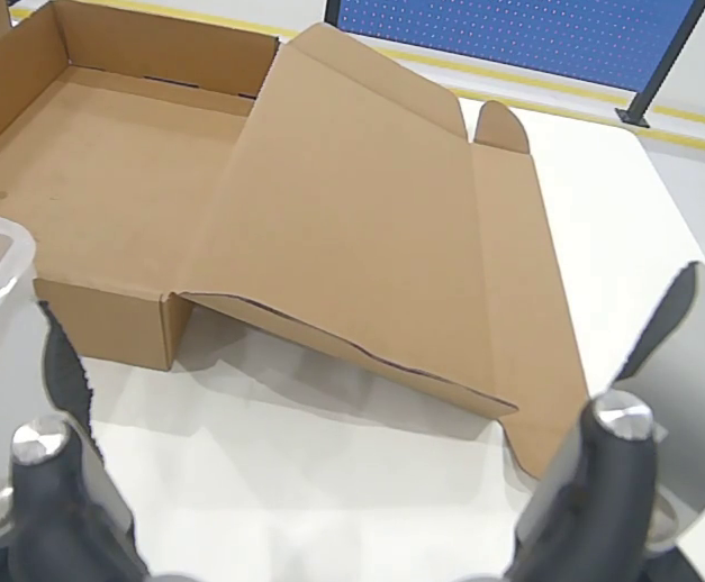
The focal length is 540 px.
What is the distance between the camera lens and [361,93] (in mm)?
482

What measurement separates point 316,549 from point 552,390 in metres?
0.179

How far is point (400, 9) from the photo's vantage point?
227.4 cm

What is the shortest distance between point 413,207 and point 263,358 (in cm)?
16.4

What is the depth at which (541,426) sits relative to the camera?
0.326 metres

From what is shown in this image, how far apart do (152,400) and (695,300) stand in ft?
0.907

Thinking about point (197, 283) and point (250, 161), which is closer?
point (197, 283)

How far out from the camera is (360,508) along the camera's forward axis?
28.2cm

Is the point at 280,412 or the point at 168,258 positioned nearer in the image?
the point at 280,412

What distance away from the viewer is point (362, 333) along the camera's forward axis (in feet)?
1.000

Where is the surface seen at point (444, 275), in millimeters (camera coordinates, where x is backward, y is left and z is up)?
(-376, -65, 11)

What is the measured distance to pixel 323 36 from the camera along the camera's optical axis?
49.2 centimetres

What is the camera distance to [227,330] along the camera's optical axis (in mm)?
339

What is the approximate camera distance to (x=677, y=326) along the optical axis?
0.289 ft

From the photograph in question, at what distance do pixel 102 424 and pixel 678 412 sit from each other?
0.279 meters

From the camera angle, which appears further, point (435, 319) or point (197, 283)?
point (435, 319)

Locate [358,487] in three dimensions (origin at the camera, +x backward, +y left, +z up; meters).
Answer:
(-0.290, -0.004, -0.104)

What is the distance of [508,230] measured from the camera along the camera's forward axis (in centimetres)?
44.8

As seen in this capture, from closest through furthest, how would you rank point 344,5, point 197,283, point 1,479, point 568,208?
point 1,479
point 197,283
point 568,208
point 344,5

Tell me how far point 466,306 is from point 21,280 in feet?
0.862

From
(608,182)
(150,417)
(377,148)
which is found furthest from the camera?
(608,182)

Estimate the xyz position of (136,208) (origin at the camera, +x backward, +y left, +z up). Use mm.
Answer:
(-395, 160, 62)

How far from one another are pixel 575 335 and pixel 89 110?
0.442 metres
